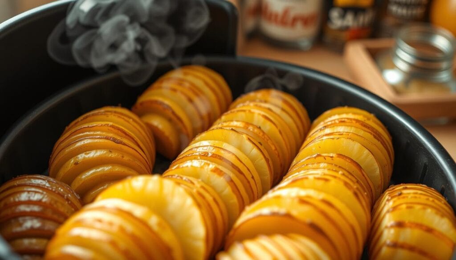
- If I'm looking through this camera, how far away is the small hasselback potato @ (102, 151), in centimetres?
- The small hasselback potato @ (102, 151) sits about 37.9 centimetres away.
